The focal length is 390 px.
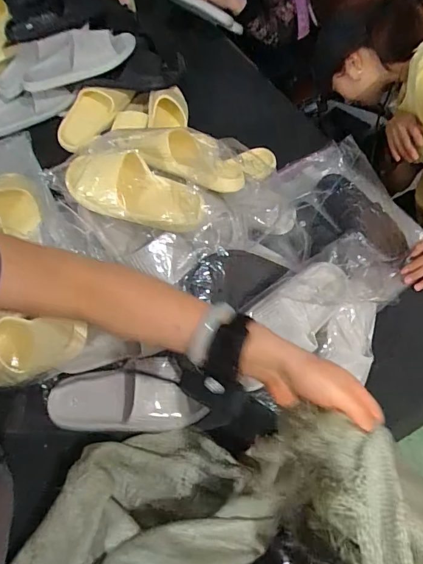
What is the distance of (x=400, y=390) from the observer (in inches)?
27.87

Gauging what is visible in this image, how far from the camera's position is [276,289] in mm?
656

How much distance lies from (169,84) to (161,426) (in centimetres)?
85.7

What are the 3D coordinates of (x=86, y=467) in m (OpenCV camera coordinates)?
(-0.181, 0.268, 0.569)

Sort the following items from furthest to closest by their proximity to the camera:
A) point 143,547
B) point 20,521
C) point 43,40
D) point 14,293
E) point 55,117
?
point 55,117 > point 43,40 > point 20,521 > point 143,547 > point 14,293

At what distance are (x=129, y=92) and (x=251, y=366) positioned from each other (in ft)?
2.850

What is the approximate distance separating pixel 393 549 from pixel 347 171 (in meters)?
0.746

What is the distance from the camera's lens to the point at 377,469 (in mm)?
356

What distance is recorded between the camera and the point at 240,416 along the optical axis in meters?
0.653

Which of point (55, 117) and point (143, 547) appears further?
point (55, 117)

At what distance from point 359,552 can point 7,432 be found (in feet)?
1.836

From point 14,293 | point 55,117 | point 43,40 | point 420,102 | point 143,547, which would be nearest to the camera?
point 14,293

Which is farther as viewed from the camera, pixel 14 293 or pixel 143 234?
pixel 143 234

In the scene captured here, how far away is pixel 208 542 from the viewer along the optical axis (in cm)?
51.4

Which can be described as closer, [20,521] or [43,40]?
[20,521]

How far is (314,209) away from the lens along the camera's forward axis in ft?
2.752

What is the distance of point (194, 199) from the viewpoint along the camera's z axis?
64.5 centimetres

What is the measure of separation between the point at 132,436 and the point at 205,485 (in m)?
0.140

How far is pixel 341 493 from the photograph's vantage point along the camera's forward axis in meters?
0.347

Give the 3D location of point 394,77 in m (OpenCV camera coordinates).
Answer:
(0.440, -0.490, 0.947)

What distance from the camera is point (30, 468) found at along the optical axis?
641mm

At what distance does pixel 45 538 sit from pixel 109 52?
3.309 feet

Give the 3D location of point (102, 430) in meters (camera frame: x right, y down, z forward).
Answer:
(-0.181, 0.246, 0.654)
